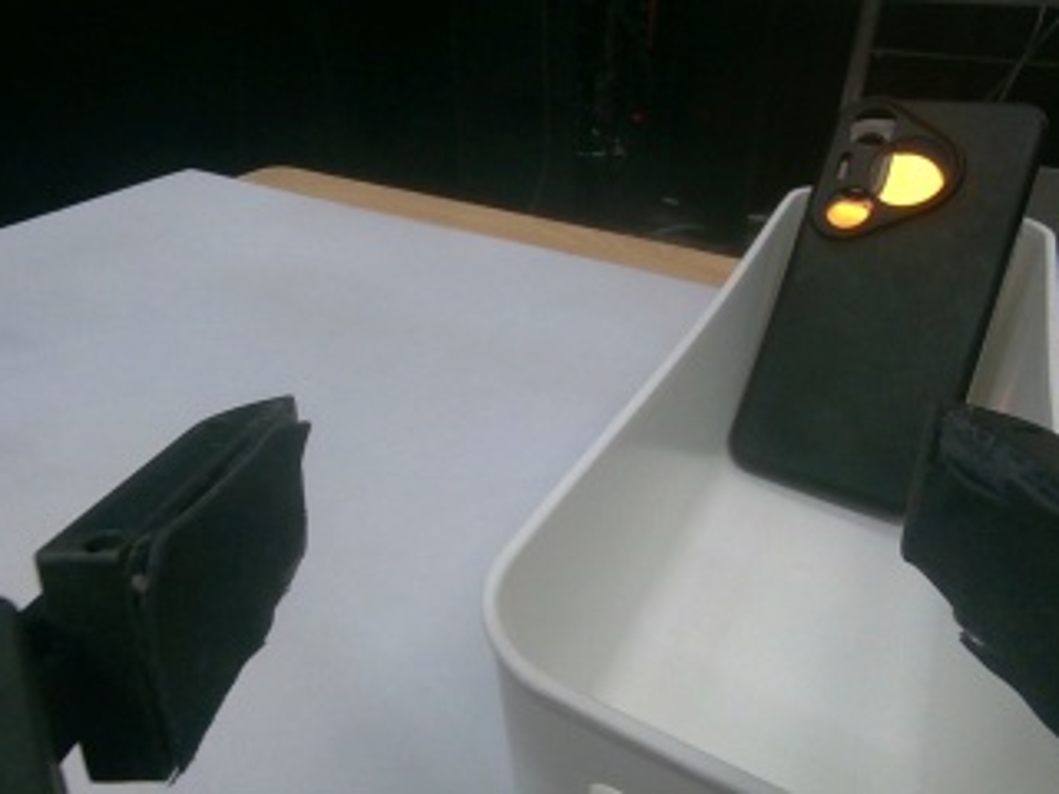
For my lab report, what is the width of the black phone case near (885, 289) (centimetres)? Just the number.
7.5
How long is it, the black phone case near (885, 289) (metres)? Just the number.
0.163
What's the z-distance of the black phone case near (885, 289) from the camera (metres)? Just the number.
0.280
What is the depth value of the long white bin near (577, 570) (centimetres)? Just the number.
17.2
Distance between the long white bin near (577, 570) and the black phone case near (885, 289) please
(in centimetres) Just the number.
18.7
